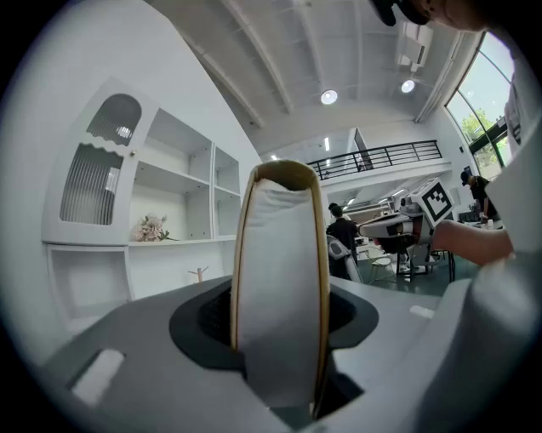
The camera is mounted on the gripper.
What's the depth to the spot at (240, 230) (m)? Approximately 0.091 m.
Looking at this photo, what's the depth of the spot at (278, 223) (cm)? Approximately 9.2 cm.
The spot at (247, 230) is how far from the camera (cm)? I'd say 9.2 cm.
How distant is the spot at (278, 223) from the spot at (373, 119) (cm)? ~630.2 cm
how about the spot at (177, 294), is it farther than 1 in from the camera yes
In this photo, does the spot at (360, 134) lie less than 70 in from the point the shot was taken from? no
